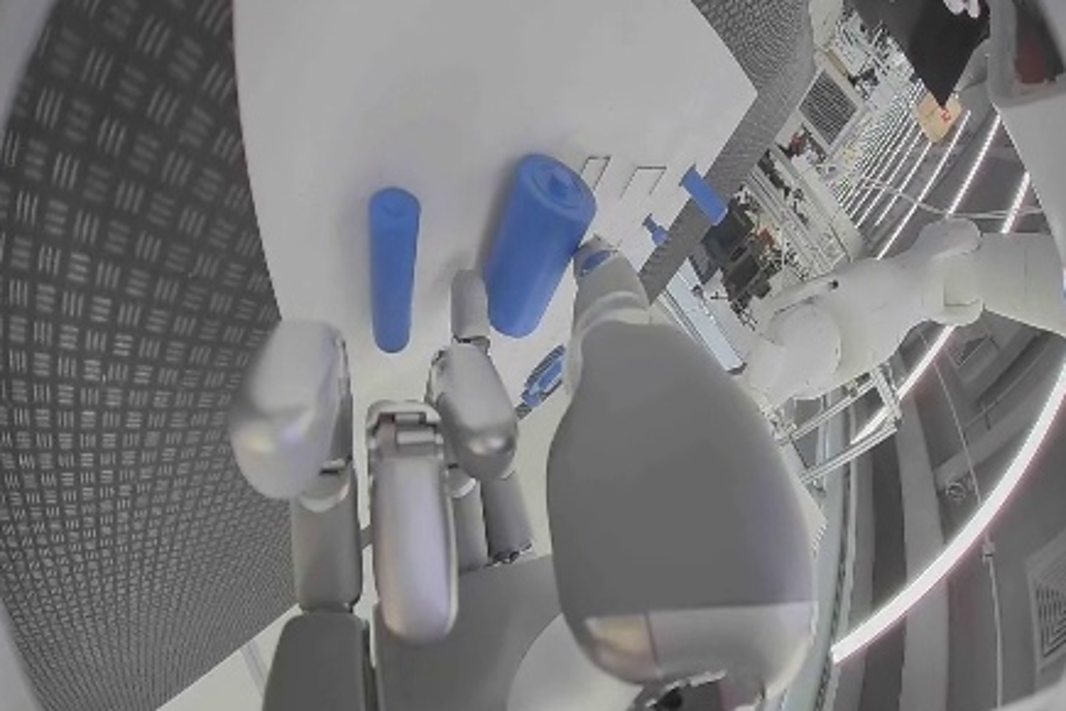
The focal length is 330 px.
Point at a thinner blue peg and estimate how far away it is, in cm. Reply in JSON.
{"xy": [395, 268], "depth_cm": 8.7}
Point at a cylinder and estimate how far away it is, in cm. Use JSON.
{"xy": [535, 246], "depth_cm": 11.6}
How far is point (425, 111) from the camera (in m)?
0.07
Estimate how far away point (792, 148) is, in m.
2.17
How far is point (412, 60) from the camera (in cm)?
6.2
